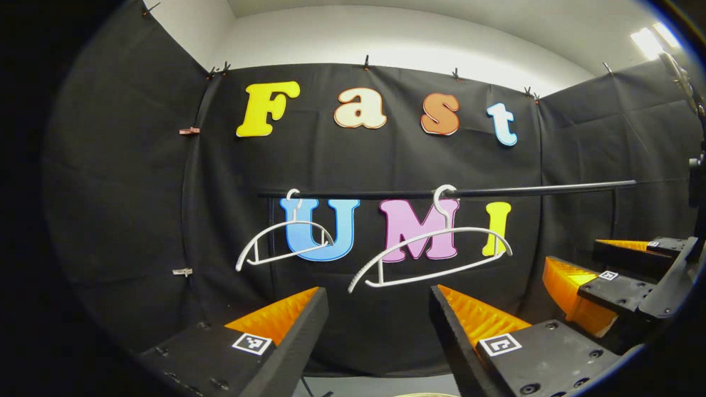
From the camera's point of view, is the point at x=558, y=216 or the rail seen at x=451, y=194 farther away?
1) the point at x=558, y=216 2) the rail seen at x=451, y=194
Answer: 1) the point at x=558, y=216
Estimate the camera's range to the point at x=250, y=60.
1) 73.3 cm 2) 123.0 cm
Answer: 2) 123.0 cm
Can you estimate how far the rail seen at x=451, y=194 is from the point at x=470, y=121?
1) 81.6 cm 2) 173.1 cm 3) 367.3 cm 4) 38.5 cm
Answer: 1) 81.6 cm
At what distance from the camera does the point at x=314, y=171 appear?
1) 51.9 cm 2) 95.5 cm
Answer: 2) 95.5 cm
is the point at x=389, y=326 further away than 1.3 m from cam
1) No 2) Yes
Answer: 1) No
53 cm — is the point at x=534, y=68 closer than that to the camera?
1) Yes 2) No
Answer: 2) No
